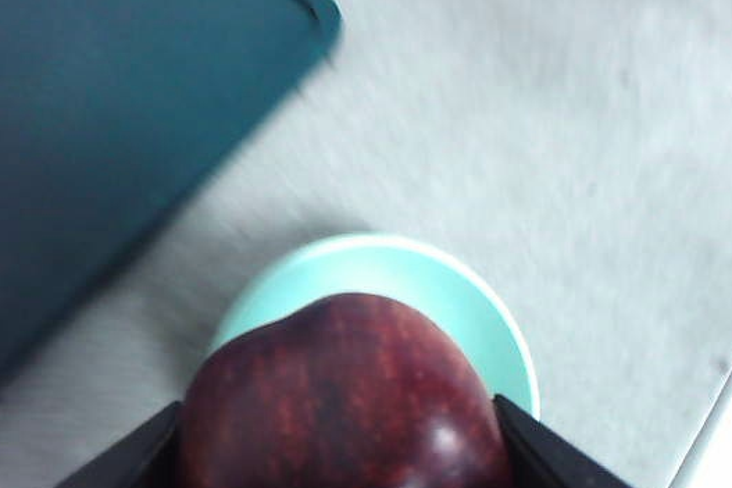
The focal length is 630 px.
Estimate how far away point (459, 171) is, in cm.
31.6
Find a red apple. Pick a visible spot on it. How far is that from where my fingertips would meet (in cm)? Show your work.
Where the fingertips would meet: at (346, 416), depth ≈ 12.3 cm
Red apple: at (345, 465), depth ≈ 8.8 cm
Ahead = object depth − fingertip depth = 8.8 − 12.3 = -3.5 cm
Right of the fingertips ≈ 0.0 cm
Down from the fingertips ≈ -0.2 cm
Distance = √(ahead² + right² + down²) = √((-3.5)² + 0.0² + (-0.2)²) = 3.5 cm
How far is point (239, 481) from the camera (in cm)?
9.0
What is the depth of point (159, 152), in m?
0.290
